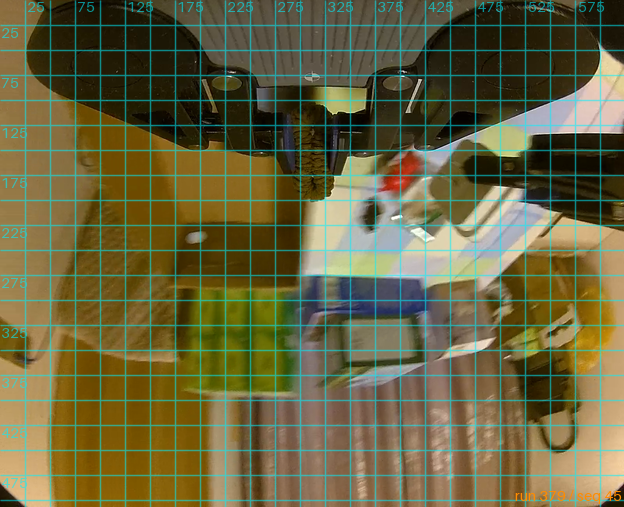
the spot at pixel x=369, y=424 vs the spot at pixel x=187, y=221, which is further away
Between the spot at pixel x=187, y=221 and the spot at pixel x=369, y=424, the one that lies farther from the camera is the spot at pixel x=369, y=424.
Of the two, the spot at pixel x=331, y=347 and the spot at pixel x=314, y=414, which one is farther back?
Given the spot at pixel x=331, y=347 and the spot at pixel x=314, y=414, the farther one from the lens is the spot at pixel x=314, y=414.
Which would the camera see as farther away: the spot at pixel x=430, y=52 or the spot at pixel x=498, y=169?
Out of the spot at pixel x=430, y=52 and the spot at pixel x=498, y=169, the one further from the camera is the spot at pixel x=498, y=169.
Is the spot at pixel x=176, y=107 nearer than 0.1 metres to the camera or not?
yes
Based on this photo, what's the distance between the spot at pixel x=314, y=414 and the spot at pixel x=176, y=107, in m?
distance from the spot at pixel x=314, y=414 to the spot at pixel x=176, y=107 is roughly 1.613 metres
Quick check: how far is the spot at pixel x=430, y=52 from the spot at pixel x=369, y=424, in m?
The spot at pixel x=430, y=52 and the spot at pixel x=369, y=424 sit about 1.702 metres from each other.
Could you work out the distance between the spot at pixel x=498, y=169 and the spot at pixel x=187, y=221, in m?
The Euclidean distance from the spot at pixel x=498, y=169 to the spot at pixel x=187, y=221 measures 0.484 metres.
